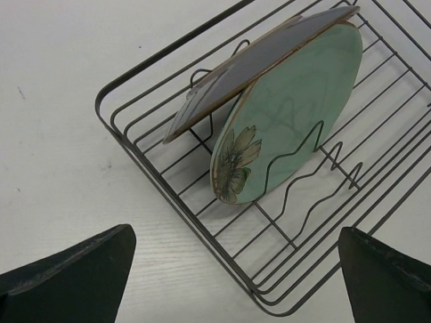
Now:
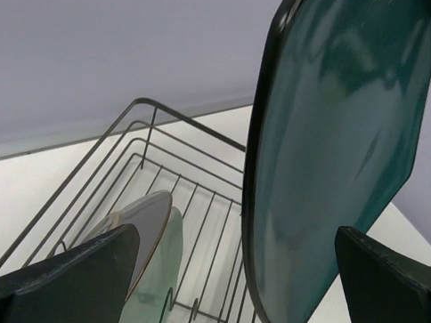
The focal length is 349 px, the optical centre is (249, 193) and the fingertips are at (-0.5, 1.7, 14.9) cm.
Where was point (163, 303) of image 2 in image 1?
[309, 131]
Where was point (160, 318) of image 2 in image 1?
[301, 145]
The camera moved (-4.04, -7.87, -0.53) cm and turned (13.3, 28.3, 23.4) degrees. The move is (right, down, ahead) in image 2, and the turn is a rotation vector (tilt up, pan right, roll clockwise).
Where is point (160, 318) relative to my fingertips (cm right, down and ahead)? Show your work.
In image 1: (301, 145)
Lens distortion: small
Corrected for the turn = (301, 145) rotated by (-13.3, -28.3, -23.4) degrees = (120, 245)
Parallax in y = 245 - 318 = -73 px
Pixels from centre = 245 - 193 = 52 px
Depth = (focal length · move down - pixels from centre · move ahead) / parallax = (349 · (-7.87) - 52 · (-0.53)) / (-73) = (-2746.63 - (-27.56)) / (-73) = -2719.07 / (-73) = 37.2 cm
Right of the camera = (x - centre x) · depth / focal length = (160 - 249) · 37.2 / 349 = -9.5 cm
Down from the camera = (y - centre y) · depth / focal length = (318 - 193) · 37.2 / 349 = 13.3 cm
From the fingertips = (right, down, depth) - fingertips = (-9.5, 13.3, 37.2) - (-0.5, 1.7, 14.9) = (-9.0, 11.6, 22.3) cm
Between the fingers? no
